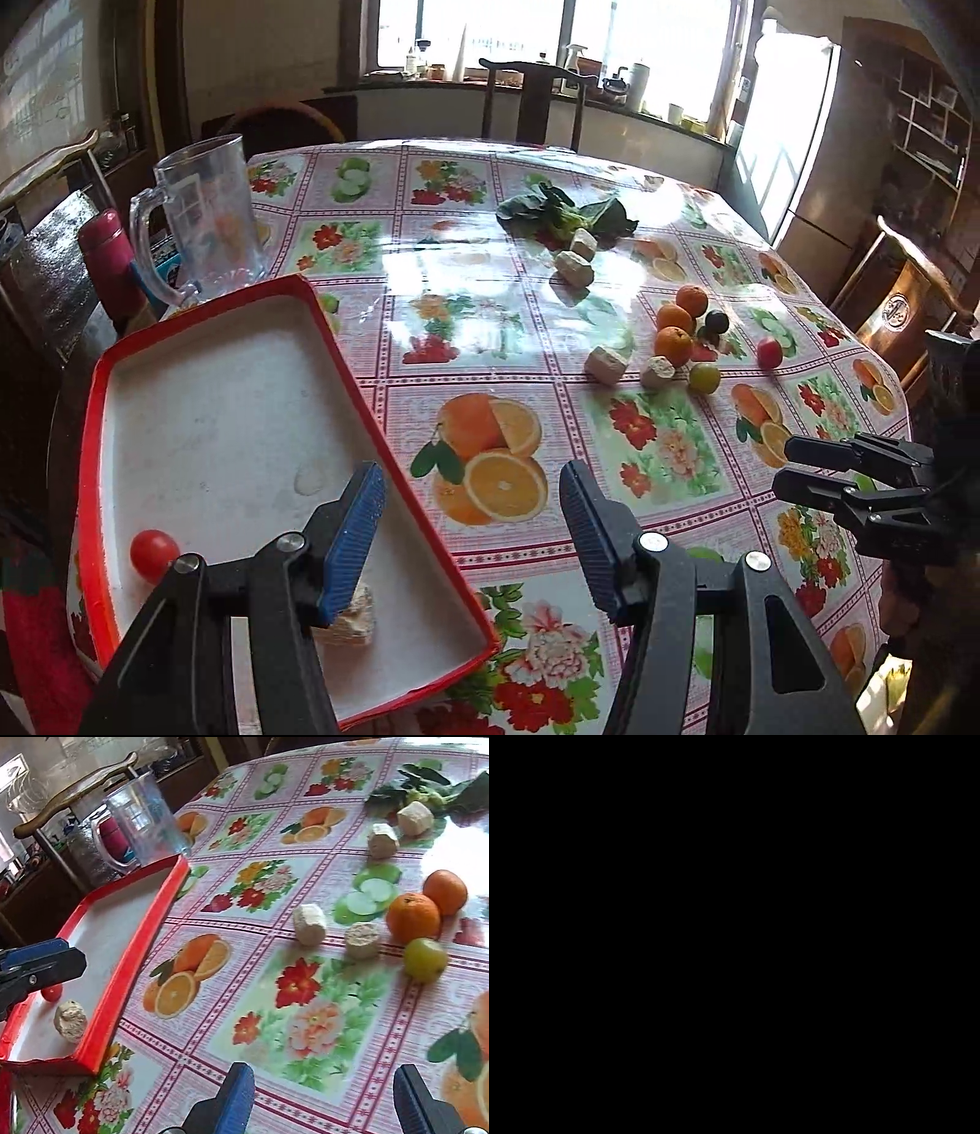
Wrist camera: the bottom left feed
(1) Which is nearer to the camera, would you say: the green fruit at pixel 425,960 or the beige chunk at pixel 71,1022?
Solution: the green fruit
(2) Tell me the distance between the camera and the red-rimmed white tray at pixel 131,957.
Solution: 31.0 cm
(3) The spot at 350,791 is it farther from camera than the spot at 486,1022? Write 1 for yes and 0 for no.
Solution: 1
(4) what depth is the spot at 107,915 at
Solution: 48.4 cm
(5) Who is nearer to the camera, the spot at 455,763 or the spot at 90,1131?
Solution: the spot at 90,1131
